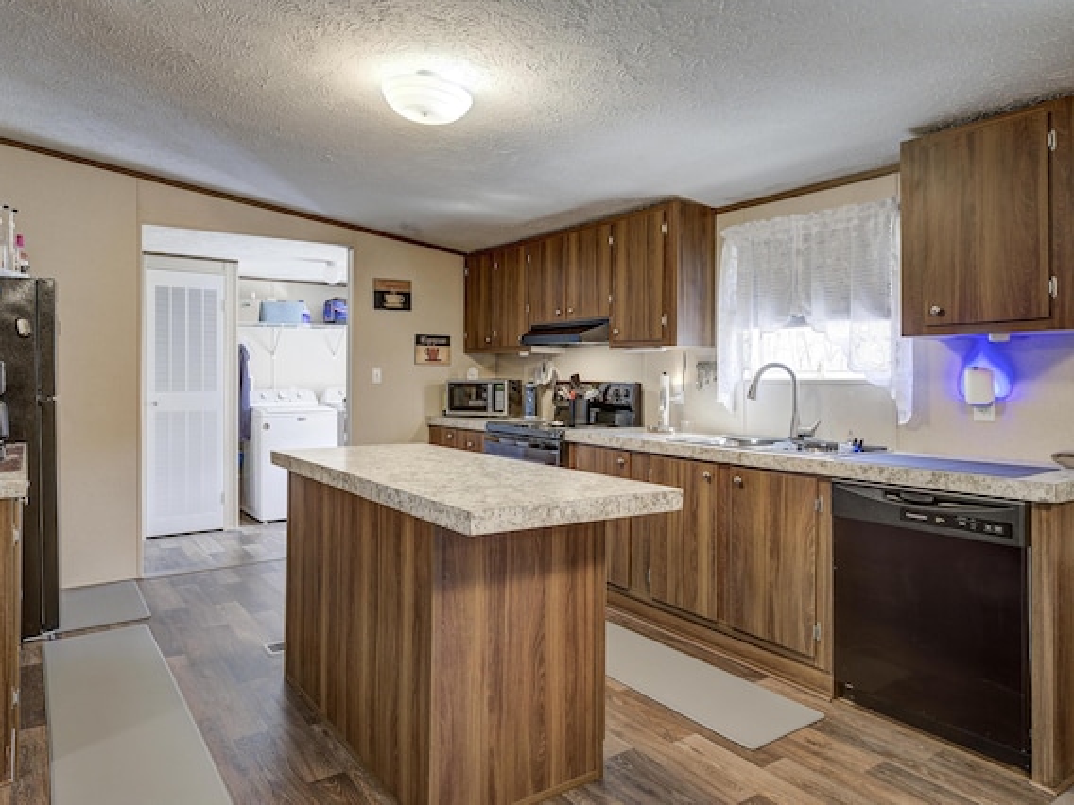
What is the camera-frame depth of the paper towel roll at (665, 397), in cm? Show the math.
Edges: (665, 371), (665, 431)
Real size across the line of sight ≈ 36.4 cm
Apparent size = 431 - 371 = 60 px
Focal length ≈ 680 px
Depth = focal length · real size / apparent size = 680 · 36.4 / 60 = 412.5 cm
